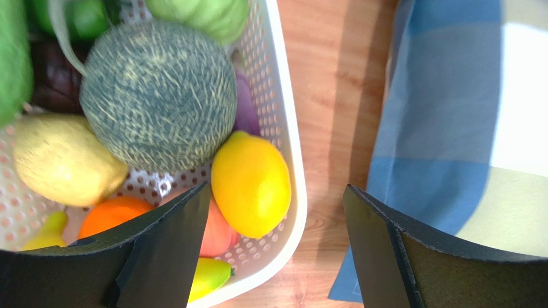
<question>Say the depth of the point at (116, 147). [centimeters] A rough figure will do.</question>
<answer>20 cm</answer>
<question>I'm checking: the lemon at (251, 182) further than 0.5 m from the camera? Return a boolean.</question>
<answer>false</answer>
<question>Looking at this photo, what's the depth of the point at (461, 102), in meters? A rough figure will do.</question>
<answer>0.26 m</answer>
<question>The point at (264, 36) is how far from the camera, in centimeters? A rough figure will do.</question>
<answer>25 cm</answer>
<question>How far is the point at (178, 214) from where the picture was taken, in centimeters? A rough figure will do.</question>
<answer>10 cm</answer>
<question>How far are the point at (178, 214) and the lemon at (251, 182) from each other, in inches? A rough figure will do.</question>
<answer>4 in</answer>
